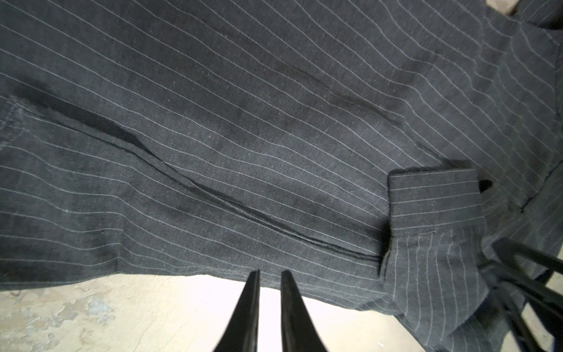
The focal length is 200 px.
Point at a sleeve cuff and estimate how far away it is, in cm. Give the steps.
Location: (435, 199)
Opposite edges: (430, 171), (437, 230)
Size in pixels = √((437 - 430)² + (230 - 171)²) = 59 px
True size ≈ 5.5 cm
Depth = focal length × true size / size in pixels = 200 × 5.5 / 59 = 18.6 cm
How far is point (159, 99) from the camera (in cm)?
13.6
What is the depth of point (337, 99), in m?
0.161
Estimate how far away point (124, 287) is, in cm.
18.1
